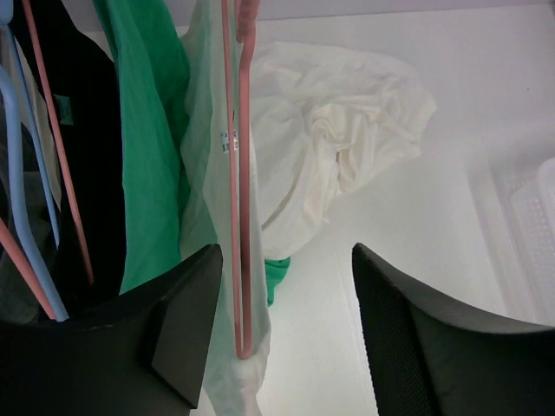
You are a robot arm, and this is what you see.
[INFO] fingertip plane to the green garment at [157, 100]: 176 mm
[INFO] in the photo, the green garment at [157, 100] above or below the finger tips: Above
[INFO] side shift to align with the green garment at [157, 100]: Left by 110 mm
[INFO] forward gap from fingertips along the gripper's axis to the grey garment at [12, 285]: 13 mm
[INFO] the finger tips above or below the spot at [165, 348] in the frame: Above
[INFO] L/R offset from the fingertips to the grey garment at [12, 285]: Left by 167 mm
